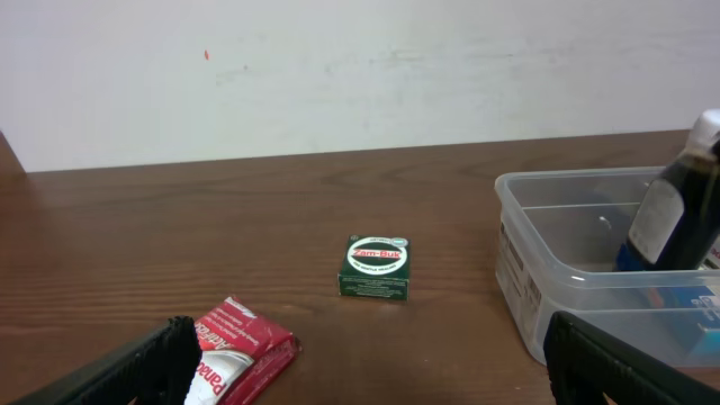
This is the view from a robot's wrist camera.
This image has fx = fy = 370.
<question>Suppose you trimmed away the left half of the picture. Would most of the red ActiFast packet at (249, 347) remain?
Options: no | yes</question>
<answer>no</answer>
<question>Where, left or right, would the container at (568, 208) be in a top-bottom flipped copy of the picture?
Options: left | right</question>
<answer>right</answer>
